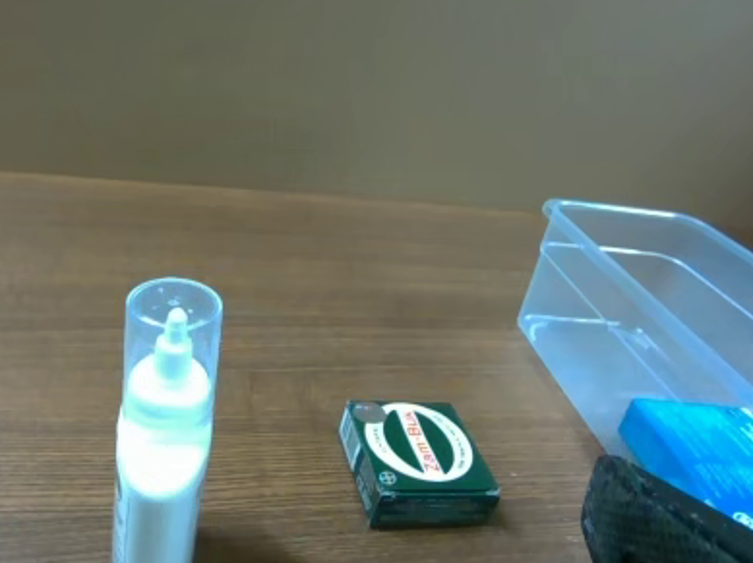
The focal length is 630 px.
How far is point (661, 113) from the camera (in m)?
0.67
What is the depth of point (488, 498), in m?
0.30
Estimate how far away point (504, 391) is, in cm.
41.3
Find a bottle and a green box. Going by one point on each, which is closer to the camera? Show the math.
Bottle: pixel (153, 484), depth ≈ 17.9 cm
Green box: pixel (424, 478), depth ≈ 30.1 cm
Comparison: 17.9 < 30.1
Closer: bottle
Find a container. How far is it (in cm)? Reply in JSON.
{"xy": [661, 310], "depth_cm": 32.9}
